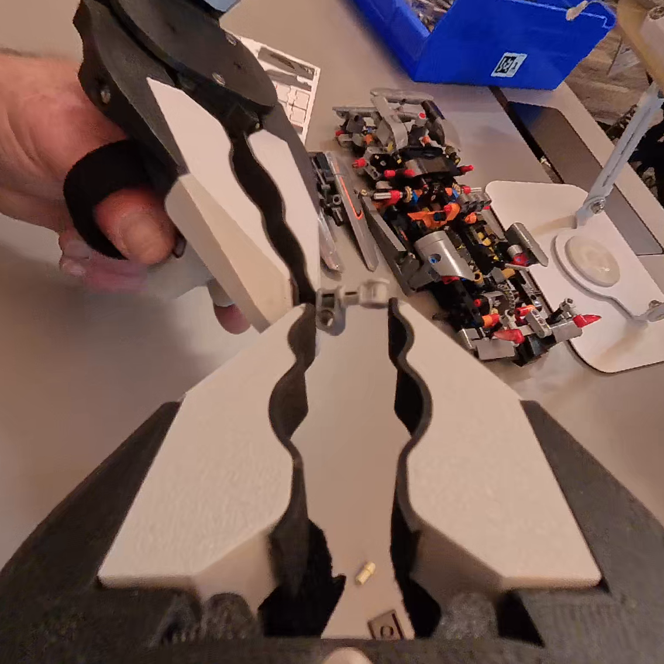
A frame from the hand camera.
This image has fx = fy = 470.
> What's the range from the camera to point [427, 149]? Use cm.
42.3 cm
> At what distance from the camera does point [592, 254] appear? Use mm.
463 mm
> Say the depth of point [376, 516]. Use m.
0.267 m
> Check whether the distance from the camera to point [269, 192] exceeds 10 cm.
yes
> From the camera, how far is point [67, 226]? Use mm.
223 mm
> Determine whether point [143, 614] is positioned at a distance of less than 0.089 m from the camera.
yes
